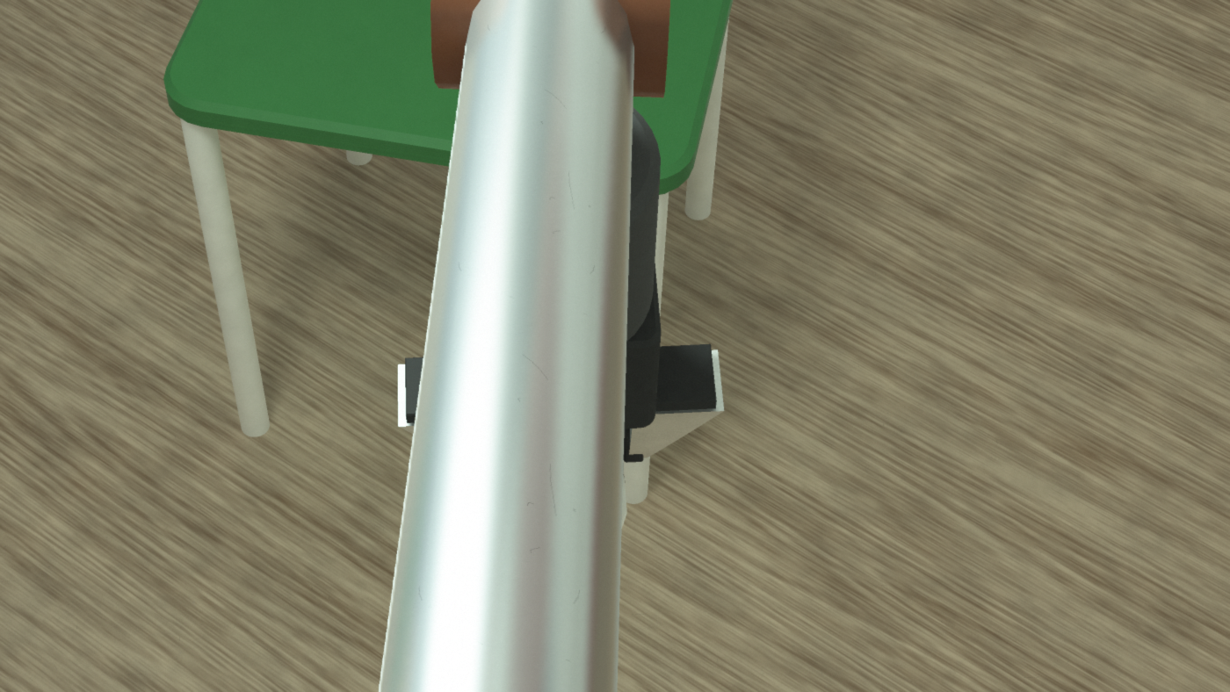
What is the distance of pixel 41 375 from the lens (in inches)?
78.97

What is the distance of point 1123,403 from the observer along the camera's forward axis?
202.2cm

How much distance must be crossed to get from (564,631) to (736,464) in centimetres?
164.0

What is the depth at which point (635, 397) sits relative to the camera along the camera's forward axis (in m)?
0.633

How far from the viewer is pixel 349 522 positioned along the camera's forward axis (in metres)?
1.905

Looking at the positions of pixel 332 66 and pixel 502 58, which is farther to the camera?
pixel 332 66

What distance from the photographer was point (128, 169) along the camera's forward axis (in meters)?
2.187

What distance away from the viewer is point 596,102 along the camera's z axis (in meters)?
0.434

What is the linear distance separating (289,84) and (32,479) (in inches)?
21.49

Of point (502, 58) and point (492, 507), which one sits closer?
point (492, 507)

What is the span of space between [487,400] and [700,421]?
315 mm

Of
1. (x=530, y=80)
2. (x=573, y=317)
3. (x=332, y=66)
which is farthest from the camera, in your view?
(x=332, y=66)

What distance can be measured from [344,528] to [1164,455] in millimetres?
809

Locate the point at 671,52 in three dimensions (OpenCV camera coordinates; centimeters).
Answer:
(4.7, -24.4, 165.7)

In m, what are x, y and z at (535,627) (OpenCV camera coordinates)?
(-0.013, 0.046, 0.325)

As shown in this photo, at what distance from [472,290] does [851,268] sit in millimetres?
1763

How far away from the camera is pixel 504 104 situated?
1.407 feet

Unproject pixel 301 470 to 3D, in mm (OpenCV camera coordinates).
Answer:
(-305, 121, 1942)

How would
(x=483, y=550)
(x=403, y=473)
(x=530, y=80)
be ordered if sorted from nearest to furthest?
(x=483, y=550)
(x=530, y=80)
(x=403, y=473)

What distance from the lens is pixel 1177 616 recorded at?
73.43 inches

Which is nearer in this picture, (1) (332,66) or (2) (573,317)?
(2) (573,317)

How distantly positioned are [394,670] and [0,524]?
1662 millimetres

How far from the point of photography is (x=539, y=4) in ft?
1.492
